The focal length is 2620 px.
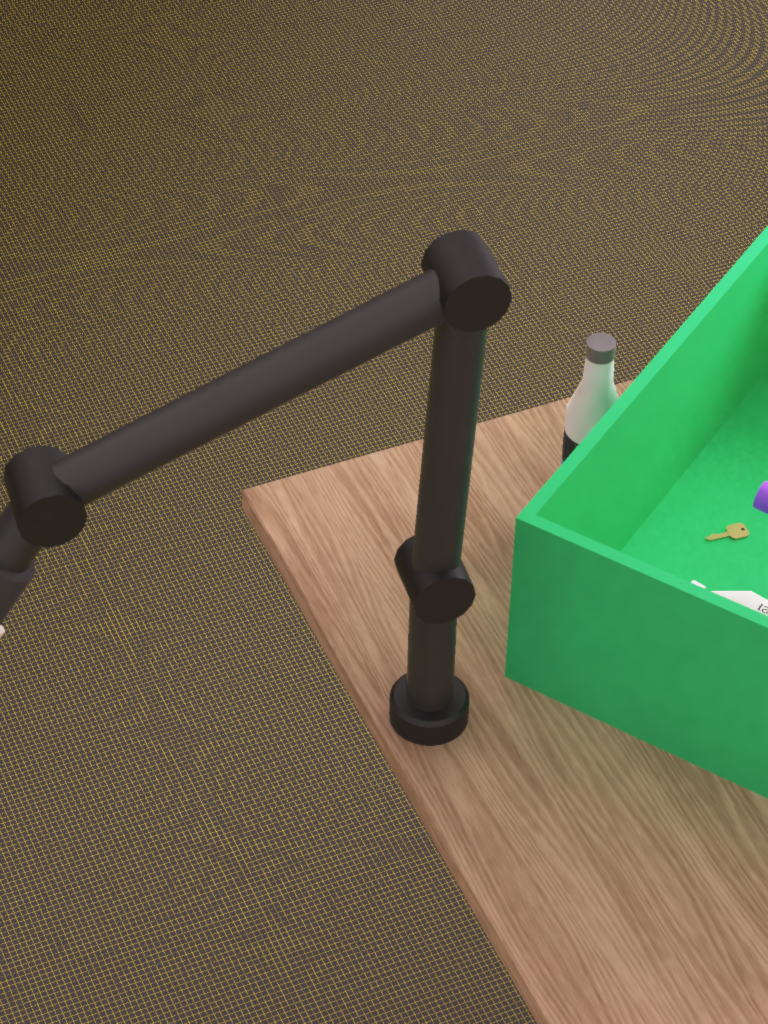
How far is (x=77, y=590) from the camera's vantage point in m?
3.885

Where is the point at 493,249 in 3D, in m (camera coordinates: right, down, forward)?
(0.188, -0.450, 4.492)

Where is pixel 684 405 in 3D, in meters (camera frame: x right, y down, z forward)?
(0.314, -0.111, 2.743)

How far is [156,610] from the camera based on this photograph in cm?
385.8

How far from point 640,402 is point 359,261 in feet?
6.231

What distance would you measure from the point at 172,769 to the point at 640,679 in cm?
126.7

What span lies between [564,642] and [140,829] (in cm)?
118.0

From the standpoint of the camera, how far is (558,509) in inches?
99.31

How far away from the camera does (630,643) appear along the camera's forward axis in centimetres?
248.5

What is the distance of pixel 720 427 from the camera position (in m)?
2.889

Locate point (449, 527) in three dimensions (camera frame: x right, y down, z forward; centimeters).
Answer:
(5.9, 1.4, 236.8)

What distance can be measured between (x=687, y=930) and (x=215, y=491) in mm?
1783

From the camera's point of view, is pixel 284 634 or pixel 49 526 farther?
pixel 284 634

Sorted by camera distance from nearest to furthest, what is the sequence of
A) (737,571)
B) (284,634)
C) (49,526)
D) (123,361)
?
(49,526) → (737,571) → (284,634) → (123,361)

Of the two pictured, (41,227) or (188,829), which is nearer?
(188,829)

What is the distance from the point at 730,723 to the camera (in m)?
2.475

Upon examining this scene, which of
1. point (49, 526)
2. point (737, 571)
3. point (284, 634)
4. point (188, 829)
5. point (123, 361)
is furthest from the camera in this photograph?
point (123, 361)

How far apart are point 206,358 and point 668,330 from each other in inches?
30.12

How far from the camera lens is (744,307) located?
109.97 inches

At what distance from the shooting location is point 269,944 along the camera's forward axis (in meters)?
3.424

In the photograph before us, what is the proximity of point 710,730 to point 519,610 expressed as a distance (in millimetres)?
217

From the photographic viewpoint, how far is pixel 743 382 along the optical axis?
2.899 m

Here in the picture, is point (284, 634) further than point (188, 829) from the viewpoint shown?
Yes
